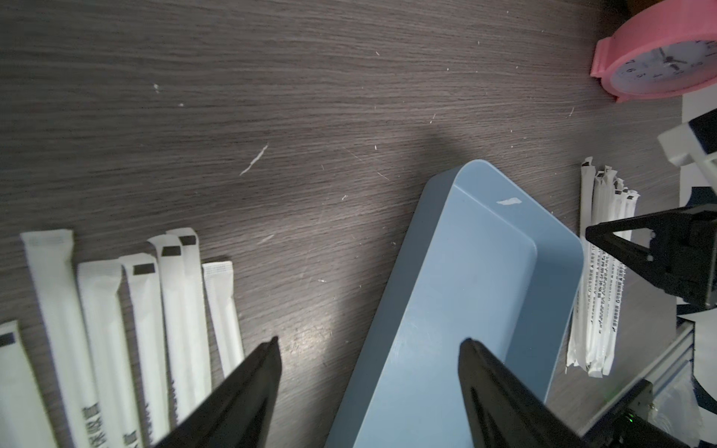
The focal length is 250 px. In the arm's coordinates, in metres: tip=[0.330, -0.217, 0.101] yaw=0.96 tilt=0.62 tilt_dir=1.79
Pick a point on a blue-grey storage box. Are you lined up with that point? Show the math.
Blue-grey storage box: pixel (484, 279)
Where the gripper would land if lowered straight down: (310, 293)
Error right in the image ≈ 0.163 m
Error up in the image ≈ -0.008 m (measured parallel to the ground, though from here the point appears above the landing spot)
Image right, in the arm's axes = (cos(yaw), sin(yaw)) = (cos(0.96), sin(0.96)) = (0.574, 0.819)
Image up, in the arm's axes = (-sin(yaw), cos(yaw)) = (-0.819, 0.574)
Move = error right * image right + error up * image up = 0.163 * (0.574, 0.819) + (-0.008) * (-0.819, 0.574) = (0.100, 0.129) m
Goal = tip + move = (0.330, -0.217) + (0.100, 0.129) = (0.430, -0.088) m
Length of the move = sqrt(0.100^2 + 0.129^2) = 0.163 m
Lined up (within 0.02 m)? 0.163 >= 0.02, so no
